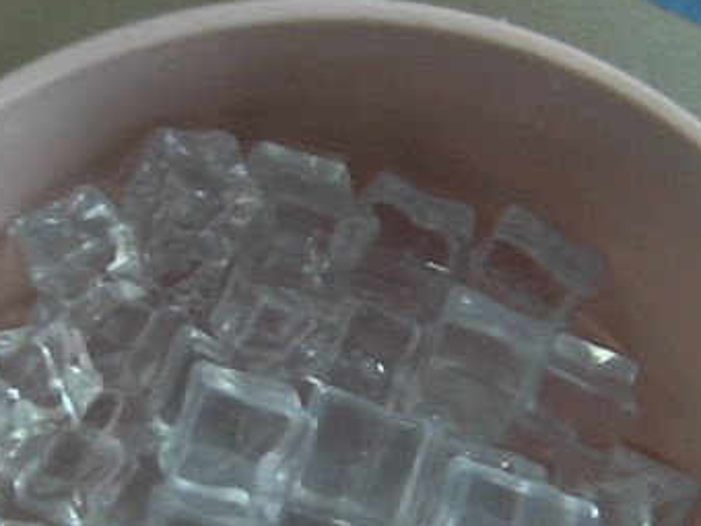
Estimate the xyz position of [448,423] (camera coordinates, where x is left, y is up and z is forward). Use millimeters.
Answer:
(-19, -32, 189)

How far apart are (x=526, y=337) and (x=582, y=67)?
0.06 metres

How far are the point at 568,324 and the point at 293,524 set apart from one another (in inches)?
2.74

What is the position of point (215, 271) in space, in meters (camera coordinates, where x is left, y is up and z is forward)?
(0.026, -0.002, 0.186)

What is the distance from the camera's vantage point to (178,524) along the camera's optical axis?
0.18 m

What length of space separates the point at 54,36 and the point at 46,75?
4.04 inches

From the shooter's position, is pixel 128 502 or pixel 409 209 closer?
pixel 128 502

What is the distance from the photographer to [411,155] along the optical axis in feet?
0.64

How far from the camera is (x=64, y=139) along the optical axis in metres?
0.16

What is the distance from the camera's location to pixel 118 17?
233mm

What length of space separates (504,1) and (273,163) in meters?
0.10

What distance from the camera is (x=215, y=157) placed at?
183 mm

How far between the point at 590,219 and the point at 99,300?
0.10 metres

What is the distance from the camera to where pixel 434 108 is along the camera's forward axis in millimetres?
172

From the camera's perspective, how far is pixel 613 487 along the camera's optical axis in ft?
0.63

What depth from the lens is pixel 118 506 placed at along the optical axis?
0.592ft

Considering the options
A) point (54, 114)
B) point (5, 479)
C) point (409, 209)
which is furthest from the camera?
point (409, 209)

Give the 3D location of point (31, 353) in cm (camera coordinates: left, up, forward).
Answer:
(6.2, -1.7, 17.9)

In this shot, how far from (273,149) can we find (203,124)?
0.02 metres

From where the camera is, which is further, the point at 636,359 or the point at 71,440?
the point at 636,359

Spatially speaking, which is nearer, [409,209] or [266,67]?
[266,67]

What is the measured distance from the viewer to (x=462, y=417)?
19.0 centimetres

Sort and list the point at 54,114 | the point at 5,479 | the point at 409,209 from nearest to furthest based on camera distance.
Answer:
the point at 54,114 → the point at 5,479 → the point at 409,209
